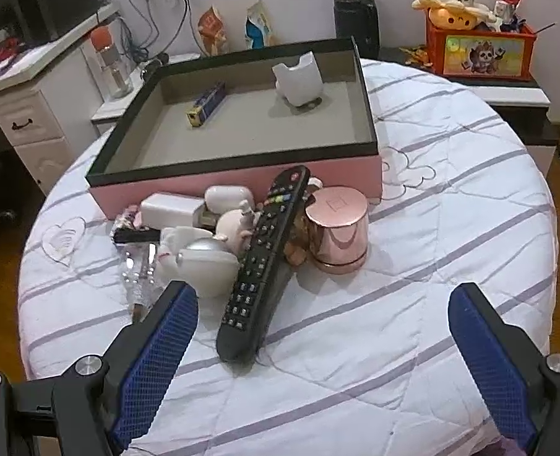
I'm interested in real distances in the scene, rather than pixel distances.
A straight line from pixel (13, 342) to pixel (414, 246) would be 1.511 m long.
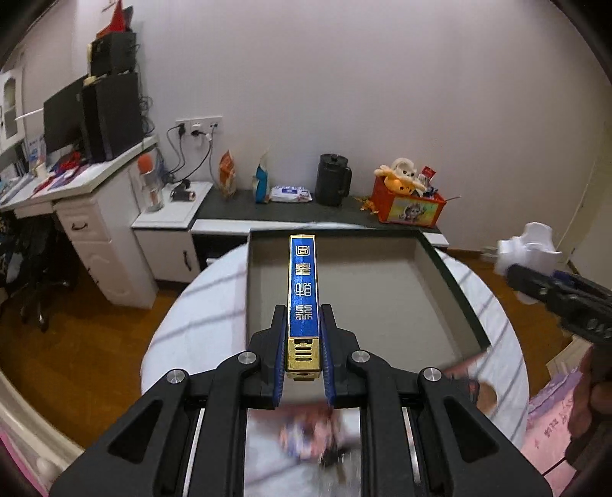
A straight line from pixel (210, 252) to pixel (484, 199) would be 1.676 m long.
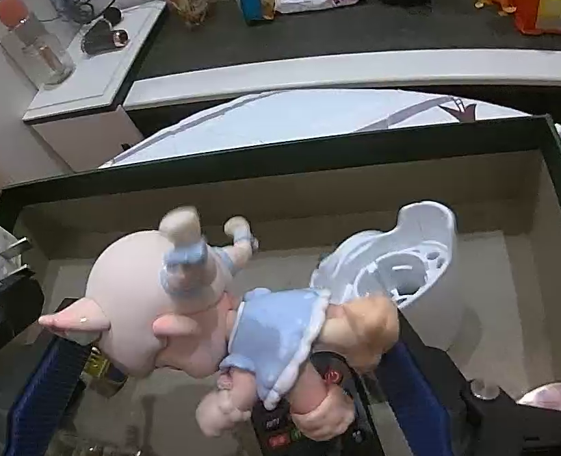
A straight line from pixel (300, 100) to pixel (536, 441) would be 0.231 m long.
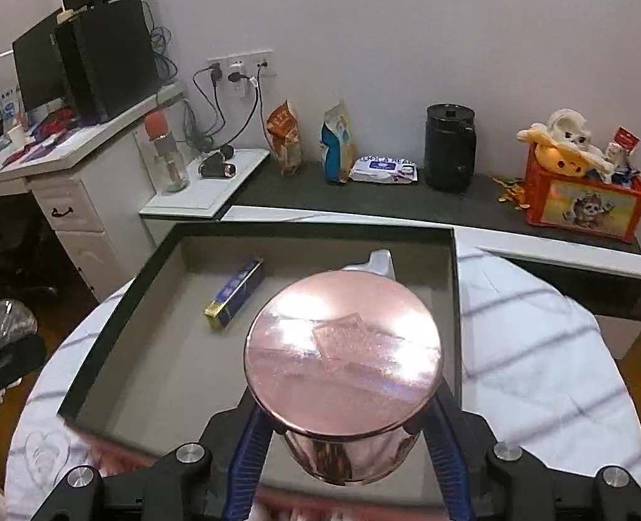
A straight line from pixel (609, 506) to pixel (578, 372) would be 0.254 m long.
